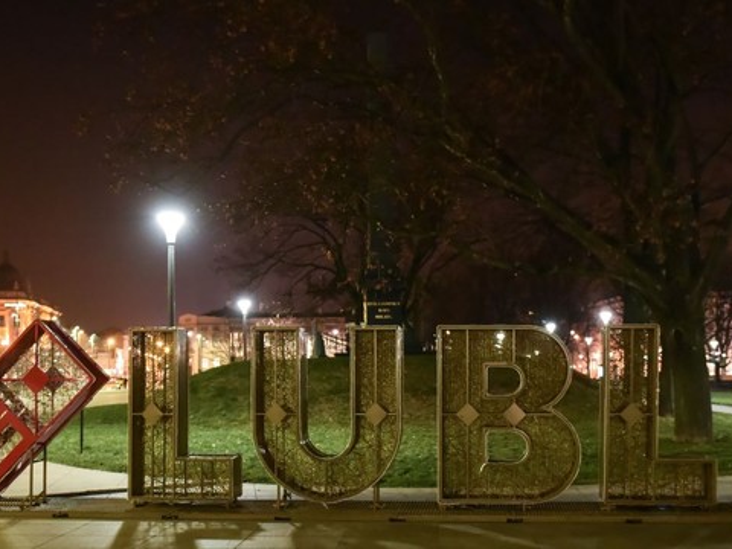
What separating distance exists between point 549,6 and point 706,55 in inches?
154

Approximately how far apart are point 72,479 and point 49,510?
11.2 ft

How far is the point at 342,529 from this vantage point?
12.4 metres

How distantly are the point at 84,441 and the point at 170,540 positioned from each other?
1206 centimetres

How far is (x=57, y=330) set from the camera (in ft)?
45.6

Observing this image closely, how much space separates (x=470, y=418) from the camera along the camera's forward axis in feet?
43.4

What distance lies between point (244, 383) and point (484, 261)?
12473 mm

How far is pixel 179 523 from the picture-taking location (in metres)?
13.0

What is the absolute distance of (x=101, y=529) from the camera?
12617 mm

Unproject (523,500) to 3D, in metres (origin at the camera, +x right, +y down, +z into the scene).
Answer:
(2.02, 2.90, 13.02)

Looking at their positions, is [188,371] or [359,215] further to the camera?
[359,215]

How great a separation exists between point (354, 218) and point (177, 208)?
3.70 metres

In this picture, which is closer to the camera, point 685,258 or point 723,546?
point 723,546

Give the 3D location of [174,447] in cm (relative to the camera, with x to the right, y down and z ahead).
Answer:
(-253, 229, 1367)

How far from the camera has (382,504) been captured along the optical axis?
13804 mm

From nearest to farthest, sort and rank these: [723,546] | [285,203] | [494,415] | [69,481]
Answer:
[723,546]
[494,415]
[69,481]
[285,203]

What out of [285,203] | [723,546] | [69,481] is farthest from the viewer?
[285,203]

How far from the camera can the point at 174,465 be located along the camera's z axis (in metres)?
13.7

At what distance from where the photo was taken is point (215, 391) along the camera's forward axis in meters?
30.5

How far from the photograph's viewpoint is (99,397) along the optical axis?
50694 millimetres

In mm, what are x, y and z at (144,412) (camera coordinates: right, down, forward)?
(-2970, 1852, 13888)

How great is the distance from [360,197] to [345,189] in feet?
3.08

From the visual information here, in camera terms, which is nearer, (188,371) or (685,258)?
(188,371)
